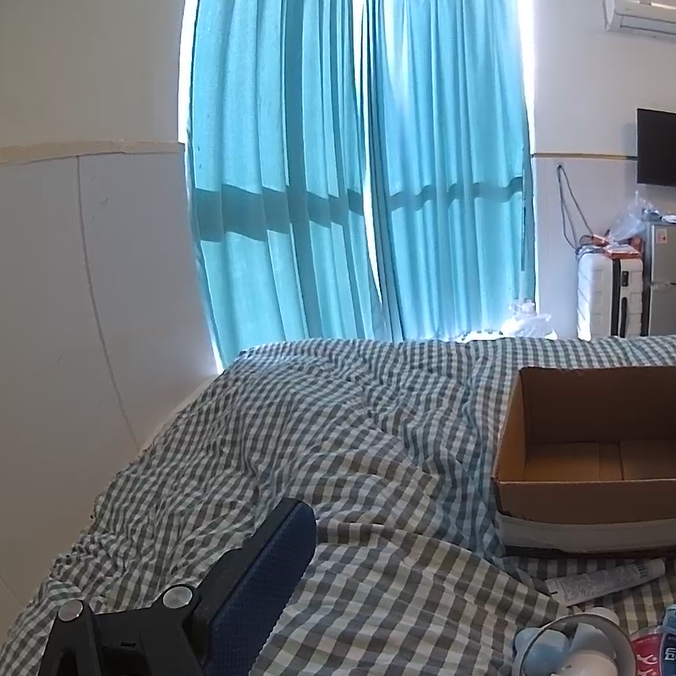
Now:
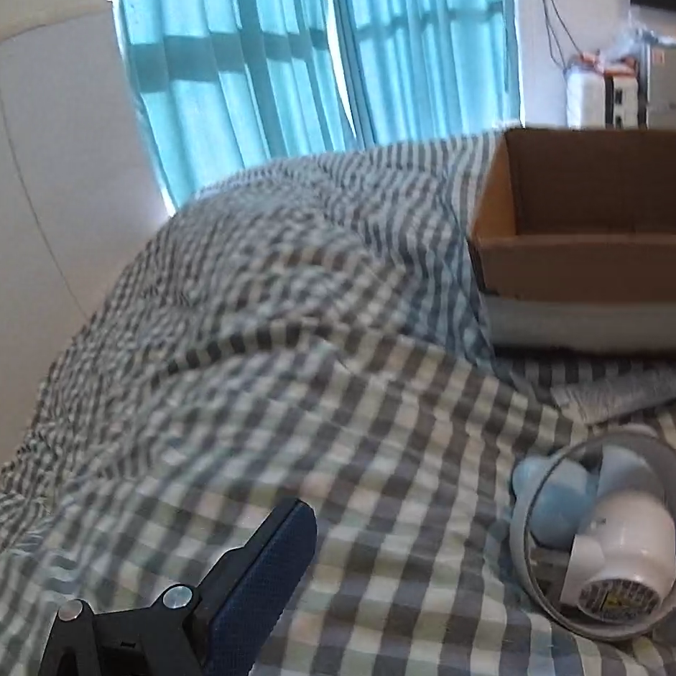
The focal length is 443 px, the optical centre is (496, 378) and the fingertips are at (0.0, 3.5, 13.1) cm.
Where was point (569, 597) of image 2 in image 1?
out of view
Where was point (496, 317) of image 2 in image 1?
[507, 527]
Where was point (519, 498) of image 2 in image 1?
[518, 652]
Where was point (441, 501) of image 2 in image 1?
[470, 652]
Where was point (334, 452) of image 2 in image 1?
[404, 620]
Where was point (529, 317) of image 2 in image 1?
[532, 530]
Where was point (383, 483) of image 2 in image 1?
[435, 640]
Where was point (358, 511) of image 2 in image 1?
[421, 655]
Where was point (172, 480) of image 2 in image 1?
[292, 625]
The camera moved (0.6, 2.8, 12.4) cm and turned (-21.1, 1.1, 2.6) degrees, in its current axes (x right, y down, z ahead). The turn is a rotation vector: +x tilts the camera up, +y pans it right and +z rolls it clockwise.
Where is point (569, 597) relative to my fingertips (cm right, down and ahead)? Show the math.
Match in image 1: out of view, so can't triangulate
Estimated depth ≈ 15.7 cm
Right of the camera ≈ 2.9 cm
Down from the camera ≈ 8.6 cm
From the fingertips = (right, down, depth) - fingertips = (2.9, 8.6, 15.7) - (0.0, 3.5, 13.1) = (2.9, 5.1, 2.6) cm
Between the fingers? no
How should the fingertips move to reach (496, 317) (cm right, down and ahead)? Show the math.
Match in image 1: (507, 527)
Lens distortion: too large to triangulate
Estimated depth ≈ 28.5 cm
Right of the camera = (x - centre x) × depth / focal length = (496 - 496) × 28.5 / 443 = 0.0 cm
Down from the camera = (y - centre y) × depth / focal length = (317 - 378) × 28.5 / 443 = -3.9 cm
From the fingertips = (right, down, depth) - fingertips = (0.0, -3.9, 28.5) - (0.0, 3.5, 13.1) = (0.0, -7.4, 15.4) cm
Between the fingers? no
